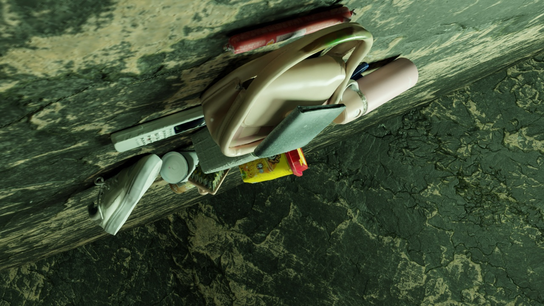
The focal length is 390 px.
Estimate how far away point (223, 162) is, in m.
0.676
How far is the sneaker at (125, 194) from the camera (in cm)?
78.7
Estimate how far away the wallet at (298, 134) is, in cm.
54.2
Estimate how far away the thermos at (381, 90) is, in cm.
74.0
